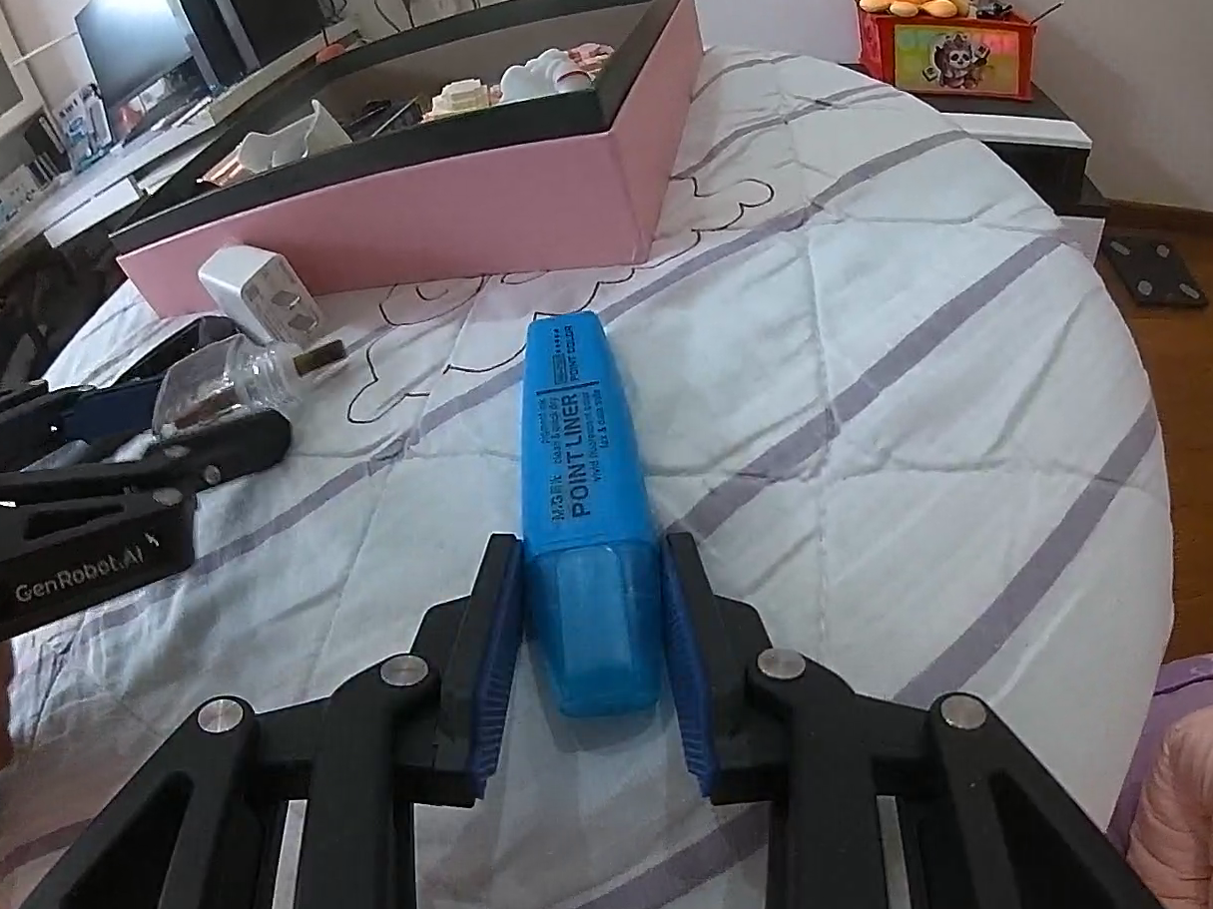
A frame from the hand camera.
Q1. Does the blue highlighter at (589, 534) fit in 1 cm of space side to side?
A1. no

